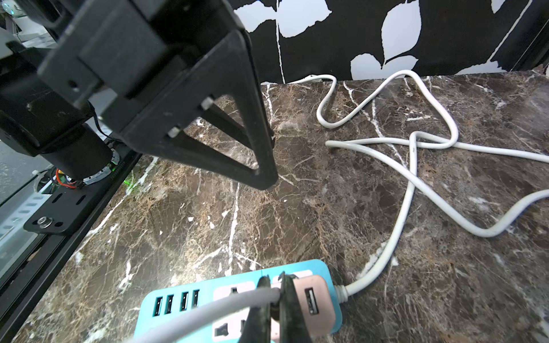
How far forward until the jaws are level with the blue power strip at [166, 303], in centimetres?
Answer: 3.4 cm.
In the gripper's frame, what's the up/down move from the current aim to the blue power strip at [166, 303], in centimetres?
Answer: 6.9 cm down.
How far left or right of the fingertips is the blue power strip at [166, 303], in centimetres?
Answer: 8.7 cm left.
